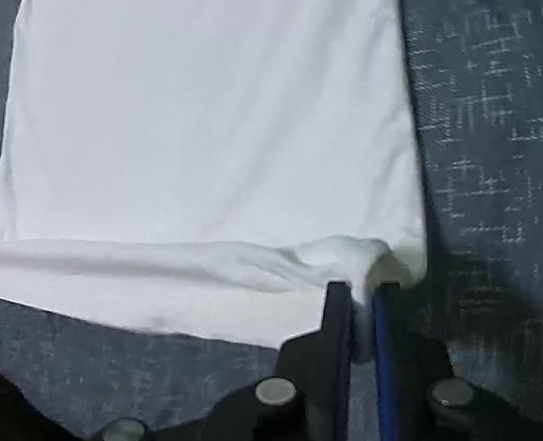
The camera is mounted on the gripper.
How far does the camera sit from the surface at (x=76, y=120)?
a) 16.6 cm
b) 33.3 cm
b
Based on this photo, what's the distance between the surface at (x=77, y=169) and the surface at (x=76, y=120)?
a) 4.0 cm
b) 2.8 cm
a
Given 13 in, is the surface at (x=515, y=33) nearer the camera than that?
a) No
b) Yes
b
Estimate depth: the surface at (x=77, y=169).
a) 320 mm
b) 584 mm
a
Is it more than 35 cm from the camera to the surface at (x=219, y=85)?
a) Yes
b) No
b
